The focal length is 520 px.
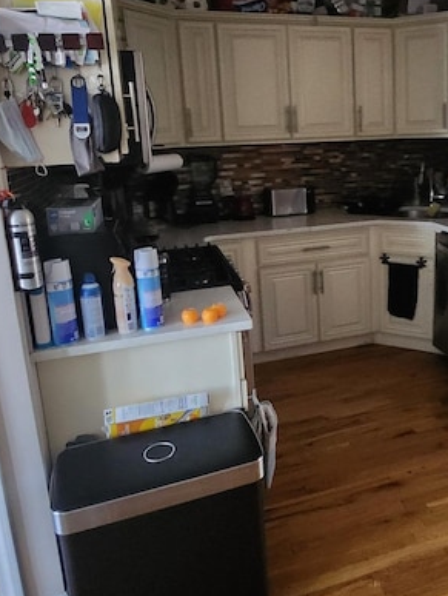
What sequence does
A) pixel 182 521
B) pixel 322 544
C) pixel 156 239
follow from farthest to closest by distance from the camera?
pixel 156 239 > pixel 322 544 > pixel 182 521

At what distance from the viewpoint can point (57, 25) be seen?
138 centimetres

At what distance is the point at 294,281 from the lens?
3.16m

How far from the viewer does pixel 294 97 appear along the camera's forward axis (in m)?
3.16

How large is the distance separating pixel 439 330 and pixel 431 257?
1.43 feet

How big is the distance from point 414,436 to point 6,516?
1661mm

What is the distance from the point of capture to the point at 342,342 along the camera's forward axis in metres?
3.40

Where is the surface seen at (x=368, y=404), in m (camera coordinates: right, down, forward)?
(0.78, 0.54, 2.75)

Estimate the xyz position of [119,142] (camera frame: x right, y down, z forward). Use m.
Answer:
(-0.28, -0.44, 1.47)

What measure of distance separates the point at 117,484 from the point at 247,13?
8.79 feet

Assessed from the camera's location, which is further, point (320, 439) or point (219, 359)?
point (320, 439)

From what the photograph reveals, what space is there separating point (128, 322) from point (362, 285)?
199cm

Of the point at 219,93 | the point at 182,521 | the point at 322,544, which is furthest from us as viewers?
the point at 219,93

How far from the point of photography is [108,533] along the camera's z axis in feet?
4.86

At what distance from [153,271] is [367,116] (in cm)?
228

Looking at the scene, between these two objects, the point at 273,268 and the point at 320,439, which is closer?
the point at 320,439

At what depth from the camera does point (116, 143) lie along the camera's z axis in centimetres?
147

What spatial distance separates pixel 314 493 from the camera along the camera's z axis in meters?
2.20

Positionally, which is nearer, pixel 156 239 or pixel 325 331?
pixel 156 239

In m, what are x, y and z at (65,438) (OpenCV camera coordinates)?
(-0.44, 0.39, 1.74)

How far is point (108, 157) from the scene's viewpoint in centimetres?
152

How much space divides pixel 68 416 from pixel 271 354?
1815 millimetres

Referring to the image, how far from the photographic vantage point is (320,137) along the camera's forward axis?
128 inches
